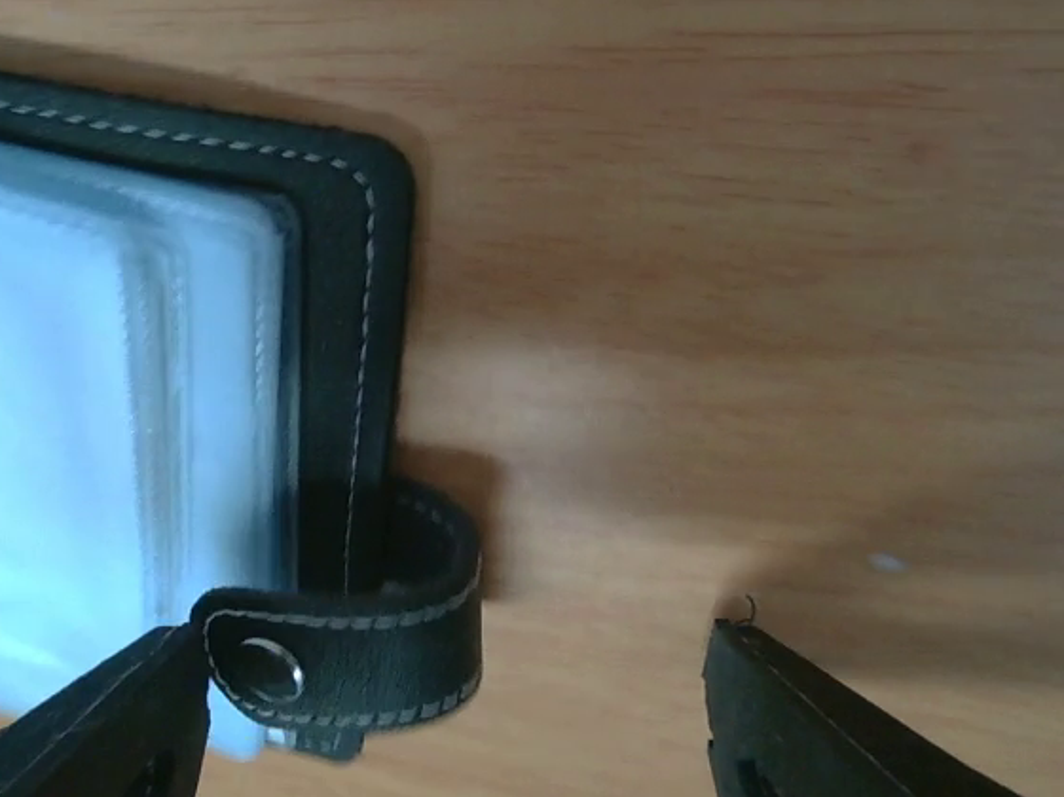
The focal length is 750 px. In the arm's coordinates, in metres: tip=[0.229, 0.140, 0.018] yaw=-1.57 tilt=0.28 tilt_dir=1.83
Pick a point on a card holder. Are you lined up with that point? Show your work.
Card holder: pixel (346, 566)
Spot straight below the gripper: (456, 665)
Offset right in the picture ≈ -0.016 m
Offset up in the picture ≈ 0.010 m
Picture right, in the arm's axes = (cos(yaw), sin(yaw)) = (cos(-1.57), sin(-1.57)) = (0.001, -1.000)
Picture up, in the arm's axes = (-sin(yaw), cos(yaw)) = (1.000, 0.001)
Move = offset right * picture right + offset up * picture up = -0.016 * (0.001, -1.000) + 0.010 * (1.000, 0.001) = (0.010, 0.016) m
New position = tip + move = (0.229, 0.140) + (0.010, 0.016) = (0.239, 0.156) m
Distance to move = sqrt(0.010^2 + 0.016^2) = 0.019 m
Lined up (within 0.02 m)? 0.019 < 0.02, so yes
